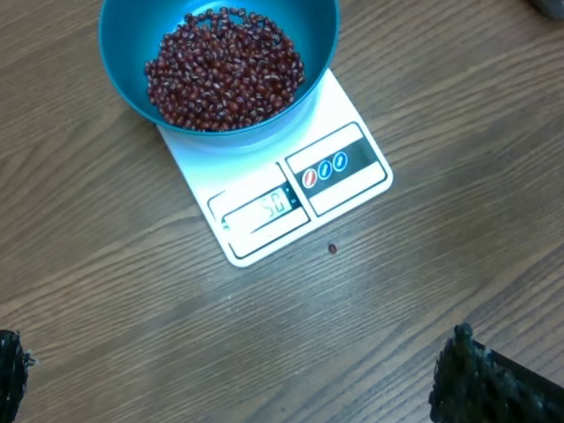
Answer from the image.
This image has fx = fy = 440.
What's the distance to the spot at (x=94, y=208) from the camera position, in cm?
37.3 centimetres

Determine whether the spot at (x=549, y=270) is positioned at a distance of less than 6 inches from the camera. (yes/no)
No

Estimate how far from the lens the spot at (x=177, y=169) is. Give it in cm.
38.1 centimetres

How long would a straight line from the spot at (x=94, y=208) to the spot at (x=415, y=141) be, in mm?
288 millimetres

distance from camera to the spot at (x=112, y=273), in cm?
36.3 centimetres

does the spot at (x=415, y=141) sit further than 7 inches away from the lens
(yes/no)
Yes

